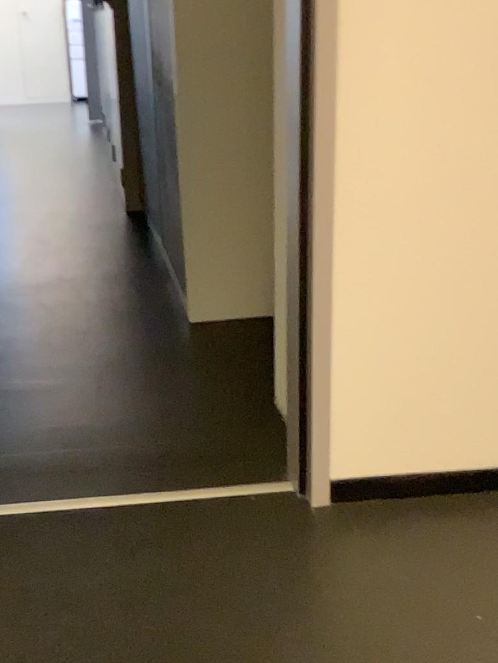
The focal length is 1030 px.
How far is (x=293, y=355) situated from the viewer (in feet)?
7.08

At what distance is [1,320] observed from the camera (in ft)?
10.5

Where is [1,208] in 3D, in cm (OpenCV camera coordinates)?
(-119, -59, 494)

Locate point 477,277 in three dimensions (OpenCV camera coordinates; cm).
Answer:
(40, -9, 188)

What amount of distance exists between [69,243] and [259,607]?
280 cm

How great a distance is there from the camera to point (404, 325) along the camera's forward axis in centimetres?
188

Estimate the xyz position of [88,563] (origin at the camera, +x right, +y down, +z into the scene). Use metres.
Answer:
(-0.28, 0.40, 1.74)

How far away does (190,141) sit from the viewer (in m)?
3.02

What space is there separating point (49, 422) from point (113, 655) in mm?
964

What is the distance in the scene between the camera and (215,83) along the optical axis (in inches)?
118

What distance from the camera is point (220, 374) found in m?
2.68

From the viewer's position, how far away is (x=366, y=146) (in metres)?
1.78

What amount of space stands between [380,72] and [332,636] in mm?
909

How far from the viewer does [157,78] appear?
3.03m

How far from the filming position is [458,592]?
1637 mm

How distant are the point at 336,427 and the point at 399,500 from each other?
0.19 m
